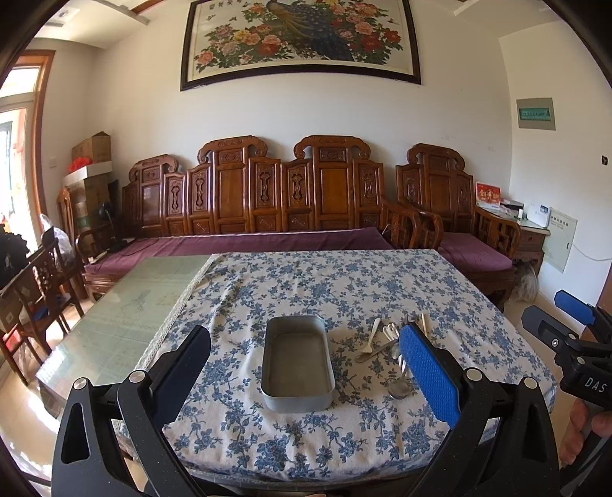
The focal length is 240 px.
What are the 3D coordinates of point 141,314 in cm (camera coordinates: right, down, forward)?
(-49.9, 16.4, 57.4)

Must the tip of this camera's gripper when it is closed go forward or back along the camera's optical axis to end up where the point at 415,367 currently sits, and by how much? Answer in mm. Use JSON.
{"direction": "back", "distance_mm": 36}

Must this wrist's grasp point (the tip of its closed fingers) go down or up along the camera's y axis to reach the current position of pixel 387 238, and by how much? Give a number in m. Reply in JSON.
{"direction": "up", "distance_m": 0.167}

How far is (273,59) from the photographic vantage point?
120.1cm

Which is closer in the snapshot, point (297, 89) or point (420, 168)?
point (297, 89)

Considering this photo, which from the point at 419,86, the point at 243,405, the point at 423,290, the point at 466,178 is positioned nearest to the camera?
the point at 243,405

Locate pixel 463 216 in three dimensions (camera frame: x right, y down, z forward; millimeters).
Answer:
(1234, -344, 1515)

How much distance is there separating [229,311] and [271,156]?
1253mm

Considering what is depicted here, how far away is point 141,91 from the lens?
122.9 cm

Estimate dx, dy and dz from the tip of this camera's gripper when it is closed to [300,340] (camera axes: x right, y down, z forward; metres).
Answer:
(-0.012, 0.145, 0.379)

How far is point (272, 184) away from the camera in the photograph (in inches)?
60.05

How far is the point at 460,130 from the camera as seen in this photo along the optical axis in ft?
4.46

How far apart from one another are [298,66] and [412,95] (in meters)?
0.85

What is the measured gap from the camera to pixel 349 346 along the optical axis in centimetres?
48.9

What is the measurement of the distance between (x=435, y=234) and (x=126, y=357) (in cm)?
129.1

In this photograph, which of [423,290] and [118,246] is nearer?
[423,290]

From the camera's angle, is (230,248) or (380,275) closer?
(380,275)

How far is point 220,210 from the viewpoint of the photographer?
1.56 metres

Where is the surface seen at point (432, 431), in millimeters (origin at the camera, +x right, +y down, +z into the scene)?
(214, 289, 274)

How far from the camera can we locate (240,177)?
59.64 inches

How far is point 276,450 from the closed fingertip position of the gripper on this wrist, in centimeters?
30.0

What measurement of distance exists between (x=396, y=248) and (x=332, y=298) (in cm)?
78.4

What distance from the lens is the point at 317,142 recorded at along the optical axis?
144.2 cm

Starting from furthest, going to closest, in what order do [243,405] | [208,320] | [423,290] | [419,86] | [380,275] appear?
[419,86] > [380,275] > [423,290] > [208,320] > [243,405]

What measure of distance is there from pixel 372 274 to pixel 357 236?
65.7 cm

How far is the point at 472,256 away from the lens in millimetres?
1081

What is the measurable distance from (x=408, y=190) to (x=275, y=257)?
1145 mm
